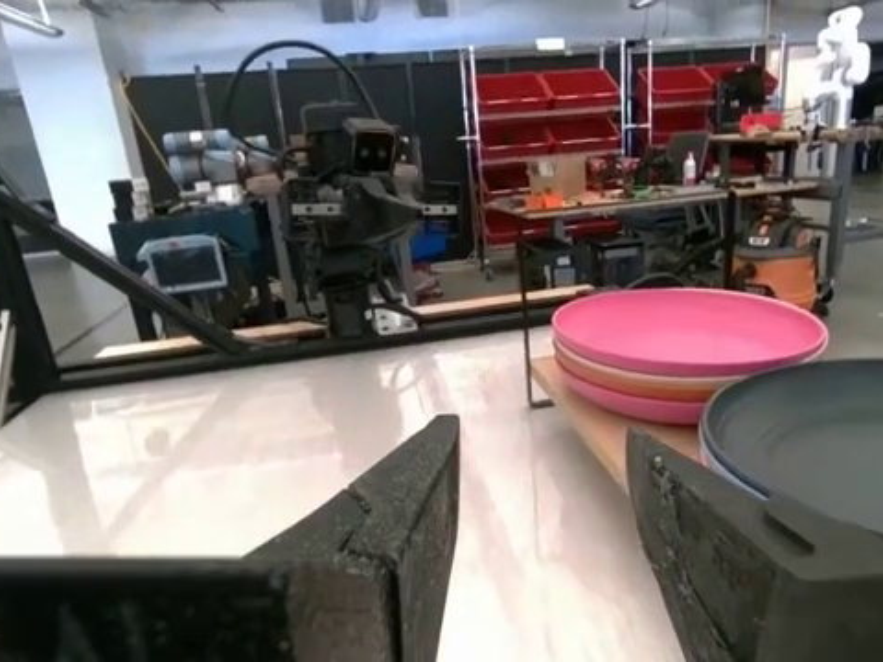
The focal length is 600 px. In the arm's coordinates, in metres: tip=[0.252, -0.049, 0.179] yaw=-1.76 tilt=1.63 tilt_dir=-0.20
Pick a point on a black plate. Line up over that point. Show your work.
Black plate: pixel (828, 431)
Spot straight below the gripper: below the image
Error right in the image ≈ 0.179 m
Error up in the image ≈ 0.204 m
Image right, in the arm's axes = (cos(yaw), sin(yaw)) = (cos(-1.76), sin(-1.76)) = (-0.188, -0.982)
Image up, in the arm's axes = (-sin(yaw), cos(yaw)) = (0.982, -0.188)
Move = error right × image right + error up × image up = 0.179 × (-0.188, -0.982) + 0.204 × (0.982, -0.188) = (0.167, -0.214) m
Goal = tip + move = (0.252, -0.049) + (0.167, -0.214) = (0.419, -0.263) m
Length of the move = √(0.167² + (-0.214)²) = 0.271 m
Lined up before moving (within 0.02 m)? 0.271 ≥ 0.02, so no
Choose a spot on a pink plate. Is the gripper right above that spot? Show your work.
Pink plate: pixel (681, 331)
Spot straight below the gripper: below the image
Error right in the image ≈ 0.149 m
Error up in the image ≈ 0.369 m
Image right, in the arm's axes = (cos(yaw), sin(yaw)) = (cos(-1.76), sin(-1.76)) = (-0.188, -0.982)
Image up, in the arm's axes = (-sin(yaw), cos(yaw)) = (0.982, -0.188)
Move = error right × image right + error up × image up = 0.149 × (-0.188, -0.982) + 0.369 × (0.982, -0.188) = (0.334, -0.216) m
Goal = tip + move = (0.252, -0.049) + (0.334, -0.216) = (0.586, -0.265) m
Length of the move = √(0.334² + (-0.216)²) = 0.398 m
Lined up (within 0.02 m)? 0.398 ≥ 0.02, so no
